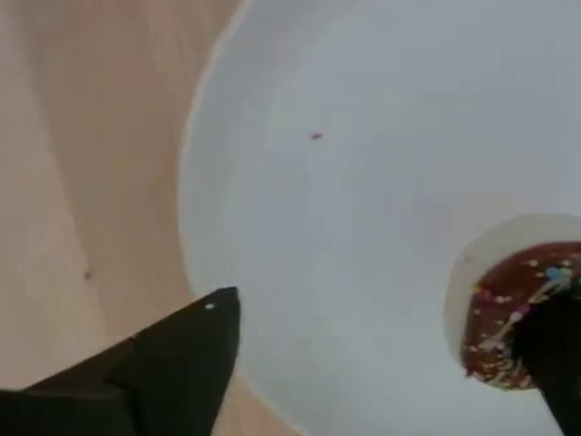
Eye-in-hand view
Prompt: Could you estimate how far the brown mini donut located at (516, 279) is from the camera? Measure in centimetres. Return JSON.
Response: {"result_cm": 8.4}

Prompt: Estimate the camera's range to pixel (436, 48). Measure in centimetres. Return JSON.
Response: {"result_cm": 11.8}

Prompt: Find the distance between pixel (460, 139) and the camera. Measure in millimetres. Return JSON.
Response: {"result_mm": 125}

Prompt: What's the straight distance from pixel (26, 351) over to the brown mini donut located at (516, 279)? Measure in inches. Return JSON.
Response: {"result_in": 8.0}

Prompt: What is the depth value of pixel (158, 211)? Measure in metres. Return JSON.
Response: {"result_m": 0.160}

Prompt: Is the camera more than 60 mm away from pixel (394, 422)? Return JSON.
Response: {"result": true}

